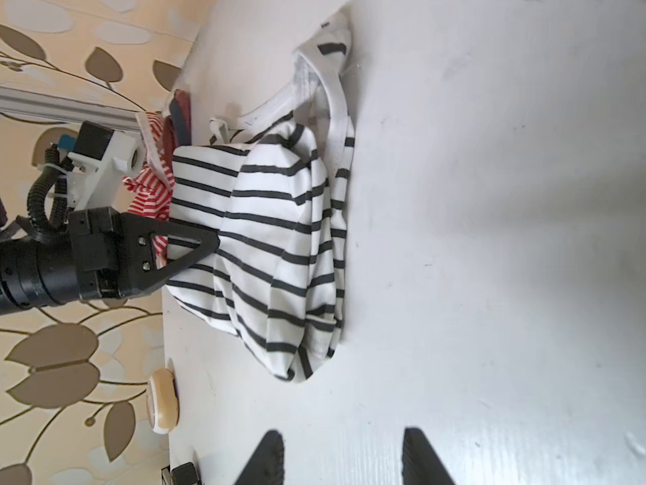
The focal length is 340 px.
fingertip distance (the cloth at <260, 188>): 7.8 in.
